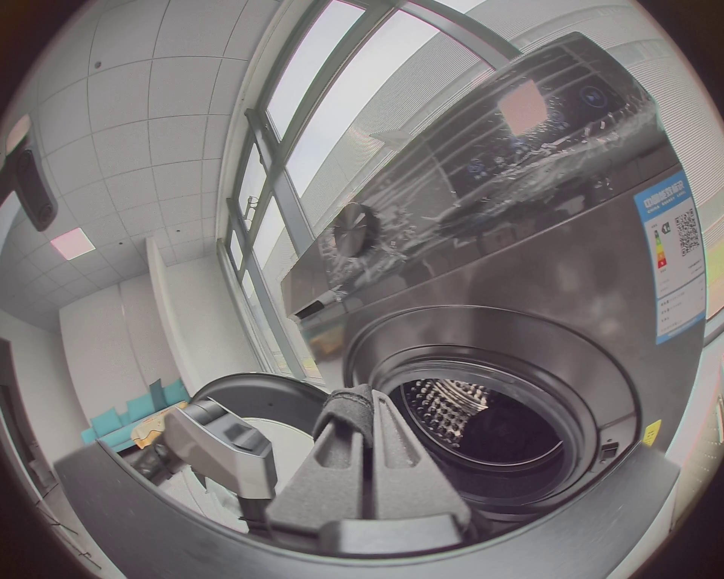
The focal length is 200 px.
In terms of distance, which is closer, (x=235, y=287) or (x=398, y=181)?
(x=398, y=181)

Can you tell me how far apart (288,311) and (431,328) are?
30.7 centimetres

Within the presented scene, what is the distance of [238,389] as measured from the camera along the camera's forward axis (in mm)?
306

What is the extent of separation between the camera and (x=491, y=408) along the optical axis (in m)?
0.360

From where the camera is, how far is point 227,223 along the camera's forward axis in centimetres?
289.6

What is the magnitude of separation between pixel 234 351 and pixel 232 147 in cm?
284.6

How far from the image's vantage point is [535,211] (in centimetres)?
9.8

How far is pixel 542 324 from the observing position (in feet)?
0.384

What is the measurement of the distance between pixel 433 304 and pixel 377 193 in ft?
0.401

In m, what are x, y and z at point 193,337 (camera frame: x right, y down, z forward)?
(-2.613, 0.739, 2.379)

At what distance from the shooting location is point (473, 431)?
1.139 feet

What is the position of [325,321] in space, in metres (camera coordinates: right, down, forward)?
(-0.060, 0.053, 0.316)

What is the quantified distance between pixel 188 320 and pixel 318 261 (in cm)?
347.5

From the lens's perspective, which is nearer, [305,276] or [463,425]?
[305,276]

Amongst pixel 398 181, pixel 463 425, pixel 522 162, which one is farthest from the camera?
pixel 463 425

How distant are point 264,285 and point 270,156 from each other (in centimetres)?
160.0

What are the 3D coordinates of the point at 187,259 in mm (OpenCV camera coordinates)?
(-3158, -530, 2771)

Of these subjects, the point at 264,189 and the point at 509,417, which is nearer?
the point at 509,417

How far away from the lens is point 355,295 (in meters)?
0.245

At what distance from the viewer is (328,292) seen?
0.272m

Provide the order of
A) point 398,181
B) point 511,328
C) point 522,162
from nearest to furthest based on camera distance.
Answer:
point 522,162, point 511,328, point 398,181

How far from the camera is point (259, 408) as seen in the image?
0.307 metres

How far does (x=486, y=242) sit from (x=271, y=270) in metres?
2.372
